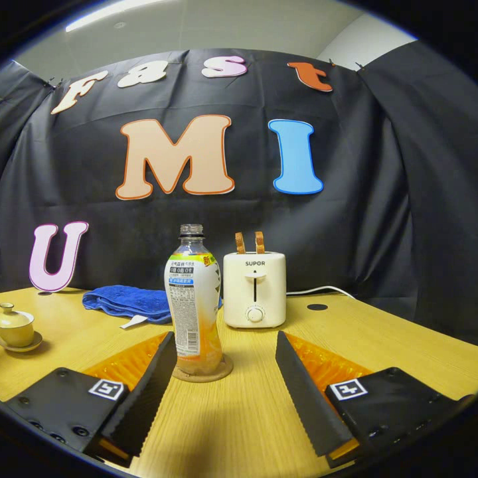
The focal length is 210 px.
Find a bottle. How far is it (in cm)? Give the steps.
Position in the image: (194, 299)
Opposite edges: (169, 305), (220, 301)
Apparent size = √((220 - 169)² + (305 - 301)²) = 51 px
Actual size ≈ 5.5 cm
Distance = focal length × actual size / apparent size = 210 × 5.5 / 51 = 22.6 cm
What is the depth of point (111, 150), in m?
0.614
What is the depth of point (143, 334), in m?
0.350
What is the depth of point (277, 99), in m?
0.603
